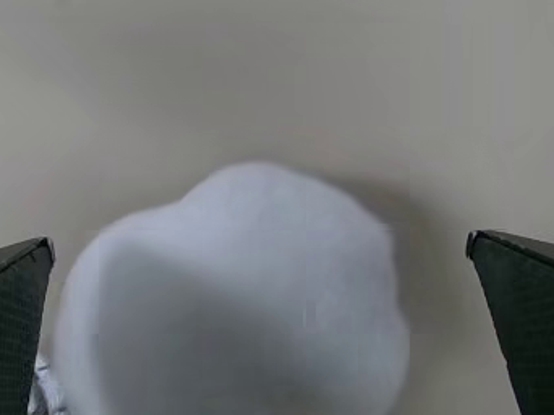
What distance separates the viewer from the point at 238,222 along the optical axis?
4.42 inches

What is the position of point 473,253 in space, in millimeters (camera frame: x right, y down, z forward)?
(32, 8, 110)

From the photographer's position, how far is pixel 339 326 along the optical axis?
0.110 m

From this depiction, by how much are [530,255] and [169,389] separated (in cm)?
5.8

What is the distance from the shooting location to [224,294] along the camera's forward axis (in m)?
0.108

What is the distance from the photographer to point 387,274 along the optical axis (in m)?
0.116

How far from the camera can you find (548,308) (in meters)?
0.087

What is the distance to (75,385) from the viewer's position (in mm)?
104

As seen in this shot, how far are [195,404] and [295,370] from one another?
0.058ft

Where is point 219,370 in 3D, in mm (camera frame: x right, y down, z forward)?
(-10, 27, 105)

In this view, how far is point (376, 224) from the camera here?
120 millimetres

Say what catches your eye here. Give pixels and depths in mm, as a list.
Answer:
- white pom-pom (235, 326): 107 mm

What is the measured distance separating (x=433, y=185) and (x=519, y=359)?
45mm

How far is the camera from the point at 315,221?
11.3 centimetres

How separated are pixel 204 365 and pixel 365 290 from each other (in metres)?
0.030
